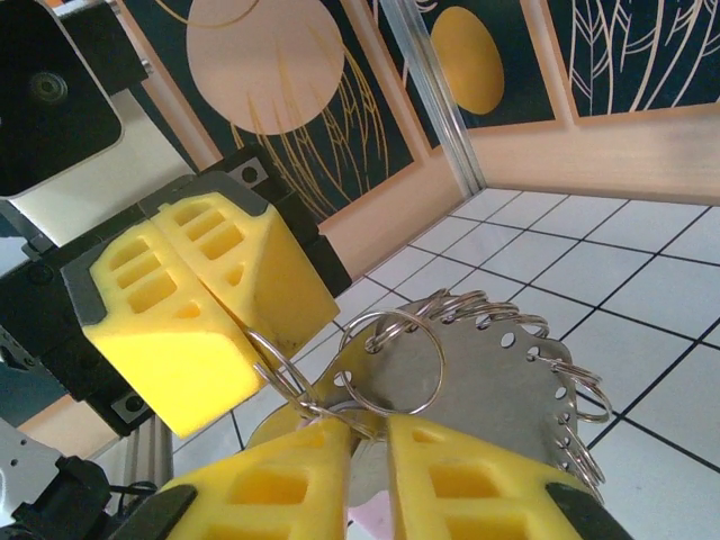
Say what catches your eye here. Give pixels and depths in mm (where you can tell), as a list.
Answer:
- metal plate [495,383]: 126 mm
- pale pink key [366,521]
- thin silvery keyring [270,366]

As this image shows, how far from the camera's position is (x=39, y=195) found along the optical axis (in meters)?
0.131

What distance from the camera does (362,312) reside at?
2.297 ft

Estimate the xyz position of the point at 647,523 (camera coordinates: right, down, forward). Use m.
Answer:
(0.188, 0.163, 0.288)

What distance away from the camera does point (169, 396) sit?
0.094m

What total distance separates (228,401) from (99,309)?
0.117 ft

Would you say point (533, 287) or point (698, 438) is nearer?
point (698, 438)

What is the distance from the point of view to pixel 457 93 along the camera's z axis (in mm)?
810

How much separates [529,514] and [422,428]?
2.7 cm

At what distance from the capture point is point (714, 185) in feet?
1.698

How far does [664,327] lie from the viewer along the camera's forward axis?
40.6cm

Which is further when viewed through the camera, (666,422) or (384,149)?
(384,149)

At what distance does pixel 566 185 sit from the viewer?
0.712 metres

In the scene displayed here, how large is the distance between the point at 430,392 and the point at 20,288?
121mm

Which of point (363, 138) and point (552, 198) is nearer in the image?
point (552, 198)

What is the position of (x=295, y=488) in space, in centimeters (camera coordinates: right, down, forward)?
(-1.0, 3.4, 7.0)

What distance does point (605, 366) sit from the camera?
40.4cm

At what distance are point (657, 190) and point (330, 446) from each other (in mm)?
660
